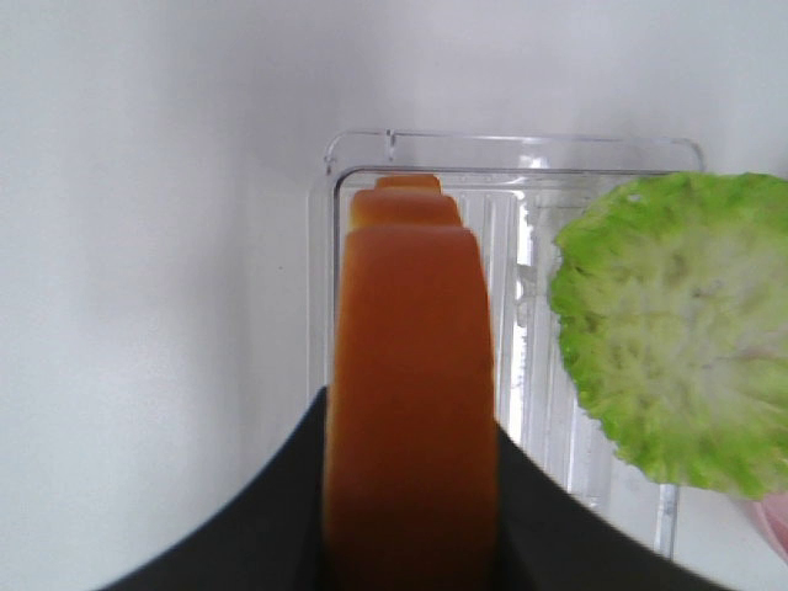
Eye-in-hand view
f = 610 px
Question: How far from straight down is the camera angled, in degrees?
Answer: 19°

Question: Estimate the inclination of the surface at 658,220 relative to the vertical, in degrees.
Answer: 31°

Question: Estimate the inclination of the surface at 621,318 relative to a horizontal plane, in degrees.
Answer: 63°

